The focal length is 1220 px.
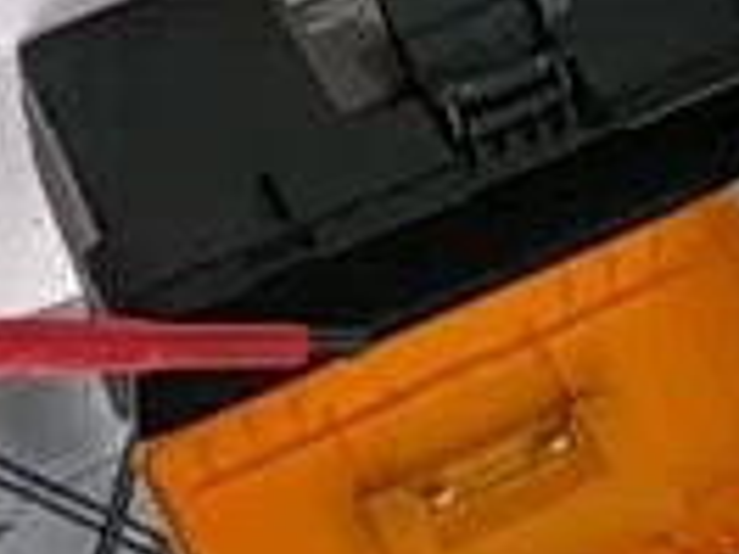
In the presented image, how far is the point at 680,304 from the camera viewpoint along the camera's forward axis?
0.74 meters

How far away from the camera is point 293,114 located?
0.50m

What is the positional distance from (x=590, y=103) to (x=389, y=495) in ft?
0.80

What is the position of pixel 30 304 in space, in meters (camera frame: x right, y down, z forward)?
(-0.219, 0.017, 0.768)

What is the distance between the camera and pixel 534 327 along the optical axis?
720 mm

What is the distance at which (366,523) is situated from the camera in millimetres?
663

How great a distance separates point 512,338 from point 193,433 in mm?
188

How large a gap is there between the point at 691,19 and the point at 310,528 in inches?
12.02

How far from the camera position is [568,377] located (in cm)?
71.5

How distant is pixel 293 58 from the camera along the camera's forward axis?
20.28 inches

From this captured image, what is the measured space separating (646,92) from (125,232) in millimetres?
212

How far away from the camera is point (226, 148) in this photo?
0.49 meters

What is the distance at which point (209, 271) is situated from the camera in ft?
1.54

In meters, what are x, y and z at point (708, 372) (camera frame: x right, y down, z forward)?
(0.177, 0.054, 0.726)

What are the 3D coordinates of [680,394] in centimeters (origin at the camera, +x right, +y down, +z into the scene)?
(16.1, 6.5, 71.8)

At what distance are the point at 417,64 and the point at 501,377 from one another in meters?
0.25

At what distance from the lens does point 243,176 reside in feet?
1.60
